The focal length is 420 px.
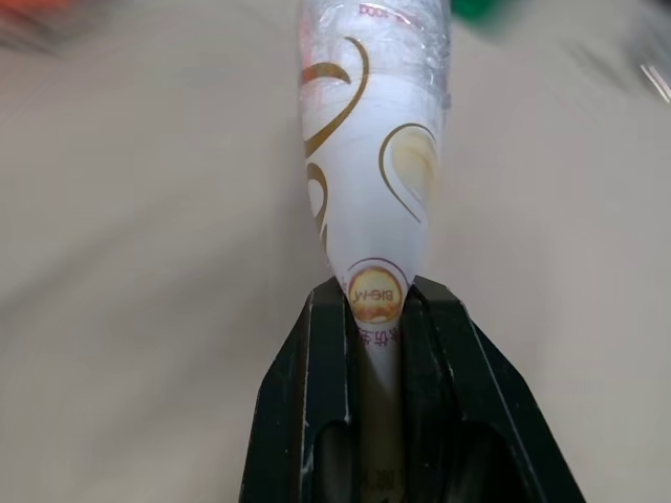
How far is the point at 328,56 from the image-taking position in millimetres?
91

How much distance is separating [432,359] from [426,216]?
0.096ft

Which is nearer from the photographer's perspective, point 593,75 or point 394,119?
point 394,119

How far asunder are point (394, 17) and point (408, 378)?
7.8cm

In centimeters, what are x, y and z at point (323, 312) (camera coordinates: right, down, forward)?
(-0.1, 1.1, 7.0)

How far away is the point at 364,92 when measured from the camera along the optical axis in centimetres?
8.5

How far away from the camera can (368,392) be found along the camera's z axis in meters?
0.069

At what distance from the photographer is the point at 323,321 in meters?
0.069

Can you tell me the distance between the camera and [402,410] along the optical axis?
6.8 cm

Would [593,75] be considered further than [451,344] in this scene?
Yes

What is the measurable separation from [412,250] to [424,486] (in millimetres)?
38

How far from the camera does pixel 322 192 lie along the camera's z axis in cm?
8.2

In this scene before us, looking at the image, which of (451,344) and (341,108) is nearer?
(451,344)

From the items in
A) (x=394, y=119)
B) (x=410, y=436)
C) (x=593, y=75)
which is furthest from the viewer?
(x=593, y=75)

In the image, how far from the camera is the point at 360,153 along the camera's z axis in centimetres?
8.0

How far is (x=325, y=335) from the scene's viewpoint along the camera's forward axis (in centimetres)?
6.6

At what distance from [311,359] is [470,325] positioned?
0.087 feet

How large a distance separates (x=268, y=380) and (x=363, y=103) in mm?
57

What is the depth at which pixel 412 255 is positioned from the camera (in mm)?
76

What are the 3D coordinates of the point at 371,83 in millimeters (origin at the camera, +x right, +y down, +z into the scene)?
(9, -35, 86)

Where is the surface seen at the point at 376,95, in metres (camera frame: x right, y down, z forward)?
(0.010, -0.032, 0.084)

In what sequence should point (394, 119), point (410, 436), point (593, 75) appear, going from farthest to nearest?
point (593, 75)
point (394, 119)
point (410, 436)

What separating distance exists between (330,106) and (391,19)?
2.6 centimetres
